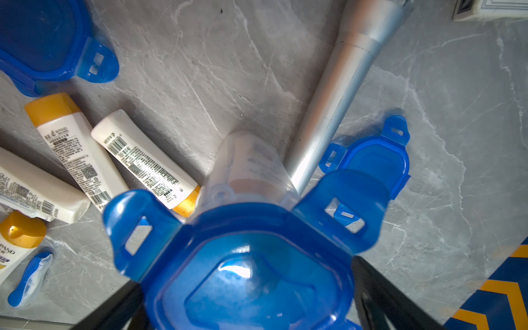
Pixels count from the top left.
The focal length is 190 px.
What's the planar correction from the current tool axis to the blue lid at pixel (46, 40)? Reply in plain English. 17.8 cm to the left and 10.3 cm up, roughly.
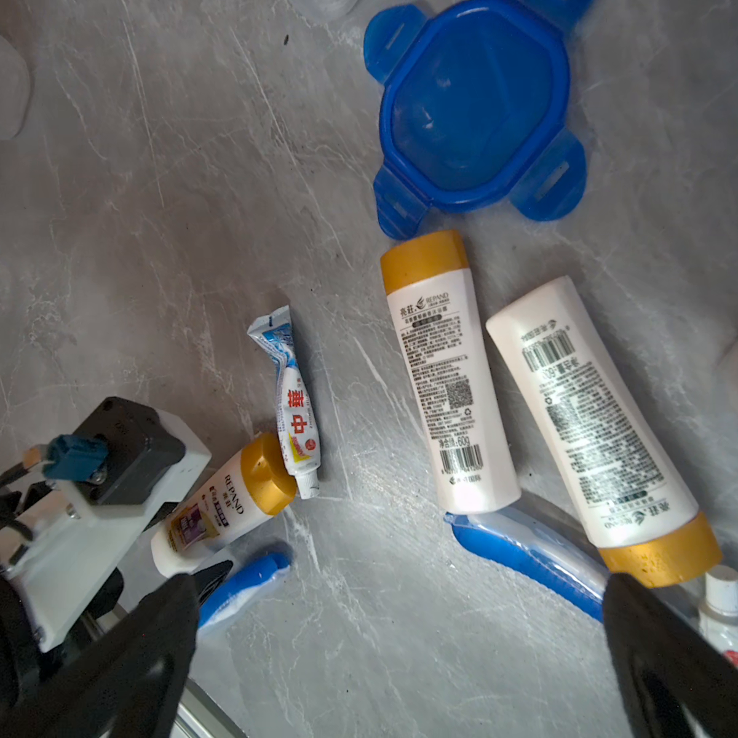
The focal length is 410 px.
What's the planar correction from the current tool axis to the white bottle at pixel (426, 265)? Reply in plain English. 1.1 cm to the right and 4.1 cm up, roughly.
